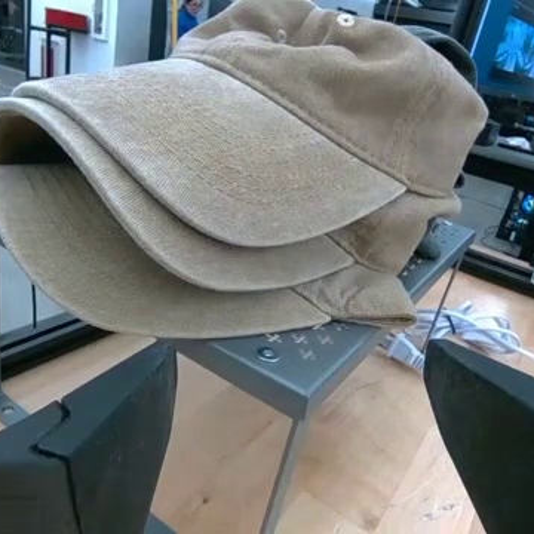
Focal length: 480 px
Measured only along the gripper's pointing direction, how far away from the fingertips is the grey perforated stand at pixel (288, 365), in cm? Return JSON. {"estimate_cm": 6.2}
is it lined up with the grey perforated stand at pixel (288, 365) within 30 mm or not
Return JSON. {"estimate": false}
